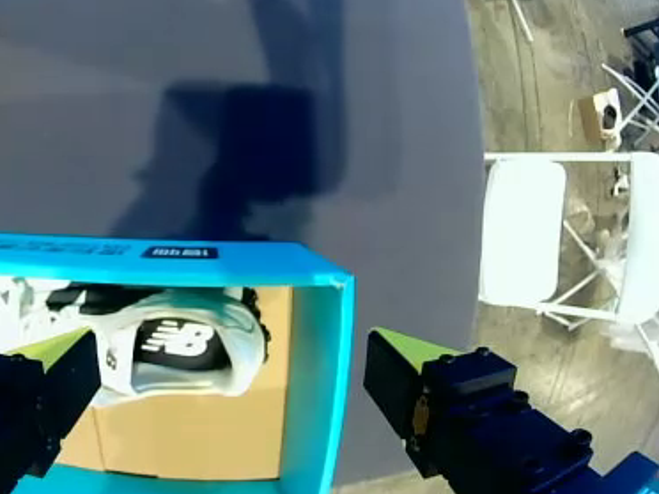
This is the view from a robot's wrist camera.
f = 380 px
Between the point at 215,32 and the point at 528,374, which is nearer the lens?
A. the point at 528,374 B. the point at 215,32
B
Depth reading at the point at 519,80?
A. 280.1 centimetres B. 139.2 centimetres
B
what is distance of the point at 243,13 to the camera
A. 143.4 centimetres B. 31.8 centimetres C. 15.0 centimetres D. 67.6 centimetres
B
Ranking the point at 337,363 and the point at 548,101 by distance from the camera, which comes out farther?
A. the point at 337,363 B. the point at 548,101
B
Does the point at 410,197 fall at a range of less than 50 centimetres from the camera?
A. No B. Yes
B
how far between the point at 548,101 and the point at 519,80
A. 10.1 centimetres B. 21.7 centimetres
B
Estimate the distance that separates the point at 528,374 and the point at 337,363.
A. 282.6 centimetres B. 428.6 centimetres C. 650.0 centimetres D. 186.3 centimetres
D
